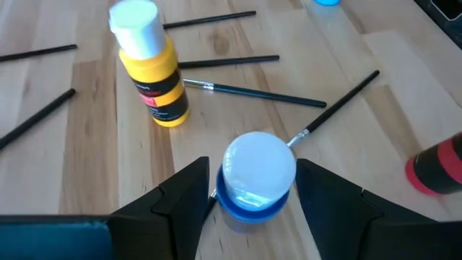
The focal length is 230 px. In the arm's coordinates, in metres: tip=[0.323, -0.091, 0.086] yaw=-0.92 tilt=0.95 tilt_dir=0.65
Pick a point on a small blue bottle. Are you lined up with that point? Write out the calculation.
Small blue bottle: pixel (257, 180)
Where the gripper would land, going straight down: (254, 172)
Offset right in the image ≈ 0.000 m
Offset up in the image ≈ -0.014 m
Image right, in the arm's axes = (cos(yaw), sin(yaw)) = (cos(-0.92), sin(-0.92)) = (0.606, -0.796)
Image up, in the arm's axes = (-sin(yaw), cos(yaw)) = (0.796, 0.606)
Move = offset right × image right + offset up × image up = 0.000 × (0.606, -0.796) + (-0.014) × (0.796, 0.606) = (-0.011, -0.008) m
Target = tip + move = (0.323, -0.091) + (-0.011, -0.008) = (0.312, -0.099) m
Length of the move = √((-0.011)² + (-0.008)²) = 0.014 m
Lined up (within 0.02 m)? 0.014 < 0.02, so yes
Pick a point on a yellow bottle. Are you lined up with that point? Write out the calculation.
Yellow bottle: pixel (156, 68)
Where the gripper would land, going straight down: (254, 172)
Offset right in the image ≈ -0.056 m
Offset up in the image ≈ 0.065 m
Image right, in the arm's axes = (cos(yaw), sin(yaw)) = (cos(-0.92), sin(-0.92)) = (0.606, -0.796)
Image up, in the arm's axes = (-sin(yaw), cos(yaw)) = (0.796, 0.606)
Move = offset right × image right + offset up × image up = -0.056 × (0.606, -0.796) + 0.065 × (0.796, 0.606) = (0.018, 0.084) m
Target = tip + move = (0.323, -0.091) + (0.018, 0.084) = (0.341, -0.007) m
Length of the move = √(0.018² + 0.084²) = 0.086 m
Lined up (within 0.02 m)? 0.086 ≥ 0.02, so no
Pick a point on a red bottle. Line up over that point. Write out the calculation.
Red bottle: pixel (437, 166)
Where the gripper would land, going straight down: (254, 172)
Offset right in the image ≈ 0.128 m
Offset up in the image ≈ 0.023 m
Image right, in the arm's axes = (cos(yaw), sin(yaw)) = (cos(-0.92), sin(-0.92)) = (0.606, -0.796)
Image up, in the arm's axes = (-sin(yaw), cos(yaw)) = (0.796, 0.606)
Move = offset right × image right + offset up × image up = 0.128 × (0.606, -0.796) + 0.023 × (0.796, 0.606) = (0.096, -0.088) m
Target = tip + move = (0.323, -0.091) + (0.096, -0.088) = (0.419, -0.179) m
Length of the move = √(0.096² + (-0.088)²) = 0.130 m
Lined up already (within 0.02 m)? 0.130 ≥ 0.02, so no
